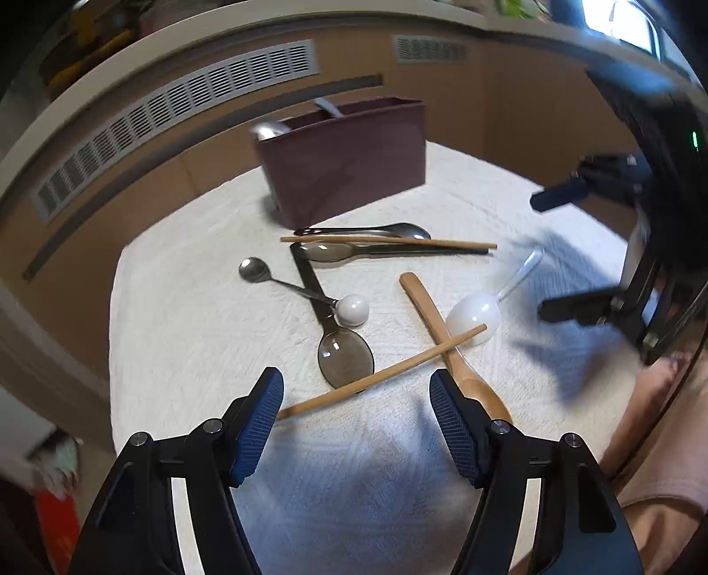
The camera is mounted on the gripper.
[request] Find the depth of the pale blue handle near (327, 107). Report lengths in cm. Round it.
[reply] 25 cm.
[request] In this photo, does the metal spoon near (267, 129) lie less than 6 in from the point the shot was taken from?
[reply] Nope.
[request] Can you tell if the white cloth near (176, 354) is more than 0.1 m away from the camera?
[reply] Yep.
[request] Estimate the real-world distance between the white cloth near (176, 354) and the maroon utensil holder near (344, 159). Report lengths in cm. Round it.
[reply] 24 cm.
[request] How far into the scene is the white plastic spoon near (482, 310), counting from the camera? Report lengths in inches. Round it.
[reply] 7 in.
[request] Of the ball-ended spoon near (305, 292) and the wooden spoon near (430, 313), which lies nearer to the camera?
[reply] The wooden spoon.
